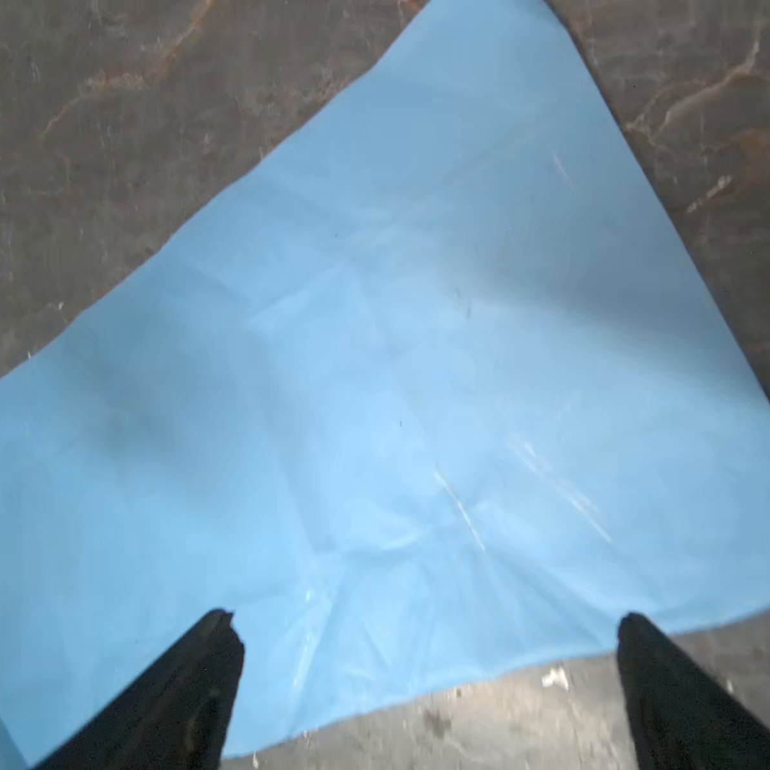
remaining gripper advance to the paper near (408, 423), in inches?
About 4.6 inches along the axis.
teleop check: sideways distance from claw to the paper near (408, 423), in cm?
I'd say 1.3 centimeters left.
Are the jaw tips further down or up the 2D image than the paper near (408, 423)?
The jaw tips are further down in the 2D image.
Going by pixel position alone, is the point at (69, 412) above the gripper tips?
Yes.
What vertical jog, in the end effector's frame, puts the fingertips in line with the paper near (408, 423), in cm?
Shift 2.0 centimeters down.
